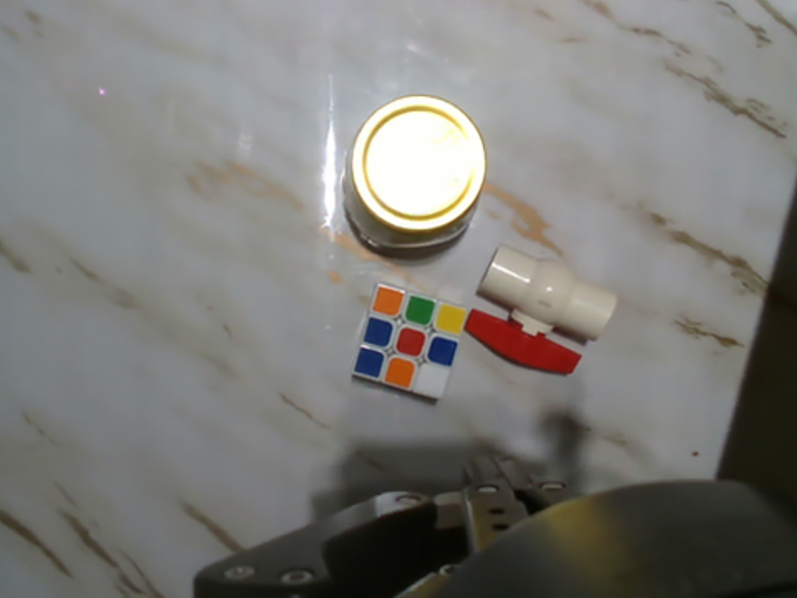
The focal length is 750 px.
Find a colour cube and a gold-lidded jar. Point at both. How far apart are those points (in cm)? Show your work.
Colour cube: at (414, 324), depth ≈ 42.6 cm
Gold-lidded jar: at (414, 176), depth ≈ 39.3 cm
Difference across the image ≈ 7.8 cm
Depth difference = 42.6 - 39.3 = 3.3 cm
Straight-line distance = √(difference across the image² + depth difference²) = √(7.8² + 3.3²) = 8.5 cm
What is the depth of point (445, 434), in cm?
48.0
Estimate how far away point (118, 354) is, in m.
0.479
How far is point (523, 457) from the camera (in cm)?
48.0
